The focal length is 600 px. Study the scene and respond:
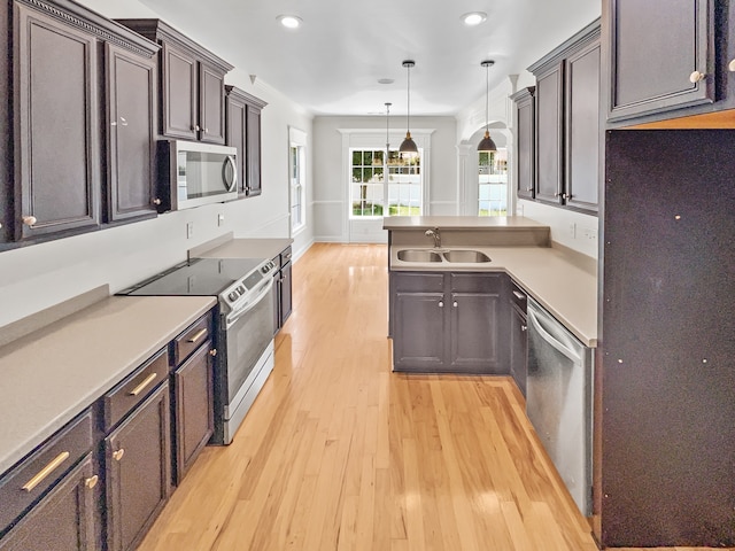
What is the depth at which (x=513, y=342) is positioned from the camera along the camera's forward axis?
4.05m

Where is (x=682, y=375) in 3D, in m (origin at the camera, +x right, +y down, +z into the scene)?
(1.17, 0.37, 2.23)

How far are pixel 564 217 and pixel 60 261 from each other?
3503mm

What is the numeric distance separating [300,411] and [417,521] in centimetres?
137

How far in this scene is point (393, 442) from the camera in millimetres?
3244

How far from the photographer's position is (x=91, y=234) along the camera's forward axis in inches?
117

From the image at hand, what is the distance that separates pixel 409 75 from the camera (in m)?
6.38

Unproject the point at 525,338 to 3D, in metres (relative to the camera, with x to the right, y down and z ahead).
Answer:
(0.98, 0.39, 3.72)

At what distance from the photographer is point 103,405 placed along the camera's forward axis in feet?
6.03

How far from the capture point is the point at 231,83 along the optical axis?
5.66 meters

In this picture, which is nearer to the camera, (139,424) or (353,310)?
(139,424)

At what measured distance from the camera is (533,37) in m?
4.51

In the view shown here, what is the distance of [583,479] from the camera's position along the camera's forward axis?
2.42 metres

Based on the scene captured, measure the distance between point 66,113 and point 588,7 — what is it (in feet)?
10.2

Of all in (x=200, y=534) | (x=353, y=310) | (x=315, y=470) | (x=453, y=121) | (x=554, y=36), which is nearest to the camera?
(x=200, y=534)

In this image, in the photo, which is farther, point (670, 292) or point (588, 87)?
point (588, 87)

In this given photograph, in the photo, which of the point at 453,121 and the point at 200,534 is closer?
the point at 200,534

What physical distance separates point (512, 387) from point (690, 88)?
8.92 ft

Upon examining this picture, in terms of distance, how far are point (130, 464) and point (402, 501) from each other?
46.4 inches

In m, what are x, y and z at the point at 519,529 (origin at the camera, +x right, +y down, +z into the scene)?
(0.61, 1.02, 2.40)

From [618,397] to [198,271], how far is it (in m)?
2.64

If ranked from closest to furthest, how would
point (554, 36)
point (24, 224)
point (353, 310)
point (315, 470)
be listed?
point (24, 224) → point (315, 470) → point (554, 36) → point (353, 310)

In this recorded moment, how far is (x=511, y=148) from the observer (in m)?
6.36
